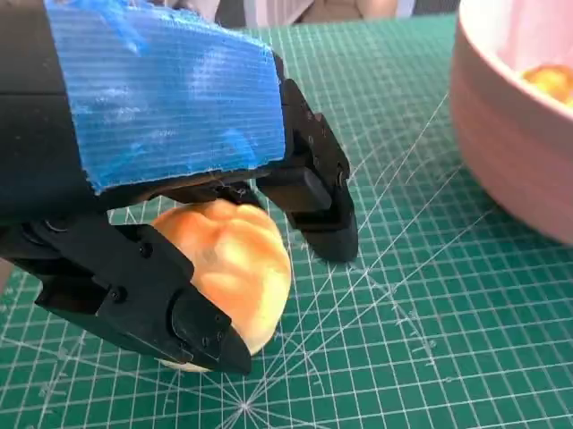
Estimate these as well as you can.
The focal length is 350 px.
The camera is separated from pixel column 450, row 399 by 149 millimetres.
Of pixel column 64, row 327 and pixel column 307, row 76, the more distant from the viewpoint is pixel column 307, row 76.
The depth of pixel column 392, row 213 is 210 millimetres.
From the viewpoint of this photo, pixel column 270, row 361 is 161 millimetres away.
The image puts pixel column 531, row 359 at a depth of 158 millimetres.
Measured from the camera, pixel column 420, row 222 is 205 millimetres away.
